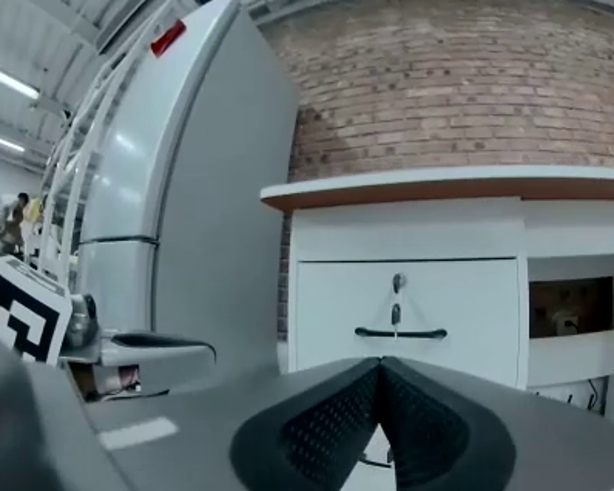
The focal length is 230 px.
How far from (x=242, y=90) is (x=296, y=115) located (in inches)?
15.07

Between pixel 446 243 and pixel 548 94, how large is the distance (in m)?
1.08

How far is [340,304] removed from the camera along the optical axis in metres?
0.31

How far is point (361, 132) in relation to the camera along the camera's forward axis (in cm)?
92.3

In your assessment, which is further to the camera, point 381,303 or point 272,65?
point 272,65

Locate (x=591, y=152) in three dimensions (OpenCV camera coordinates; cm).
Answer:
(106.4, -38.6, 42.8)

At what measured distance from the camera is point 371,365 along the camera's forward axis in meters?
0.10

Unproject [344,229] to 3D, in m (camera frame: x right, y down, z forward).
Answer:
(0.051, -0.022, 0.317)

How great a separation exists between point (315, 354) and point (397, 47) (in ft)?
4.49

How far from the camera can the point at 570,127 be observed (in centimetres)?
48.1

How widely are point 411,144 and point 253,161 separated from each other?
0.59 metres

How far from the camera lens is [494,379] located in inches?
7.59

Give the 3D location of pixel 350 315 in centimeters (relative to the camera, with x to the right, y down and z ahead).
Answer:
(5.5, 9.3, 29.7)

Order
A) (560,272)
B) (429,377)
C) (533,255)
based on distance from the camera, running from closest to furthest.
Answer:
(429,377) < (533,255) < (560,272)

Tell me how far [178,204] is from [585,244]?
76.9 centimetres

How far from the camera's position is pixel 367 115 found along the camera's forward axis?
36.33 inches

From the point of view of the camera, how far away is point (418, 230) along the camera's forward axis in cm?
26.6

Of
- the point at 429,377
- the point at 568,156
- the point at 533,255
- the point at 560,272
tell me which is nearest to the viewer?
the point at 429,377

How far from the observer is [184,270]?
1.876 ft

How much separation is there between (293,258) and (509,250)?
0.964ft

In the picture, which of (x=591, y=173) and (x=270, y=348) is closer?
(x=591, y=173)

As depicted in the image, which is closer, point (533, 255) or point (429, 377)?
point (429, 377)

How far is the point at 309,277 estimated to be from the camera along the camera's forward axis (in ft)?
1.10
